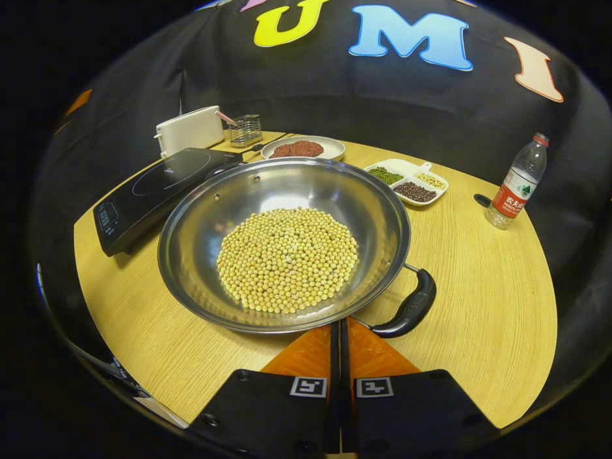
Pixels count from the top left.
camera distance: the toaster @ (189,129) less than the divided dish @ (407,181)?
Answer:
no
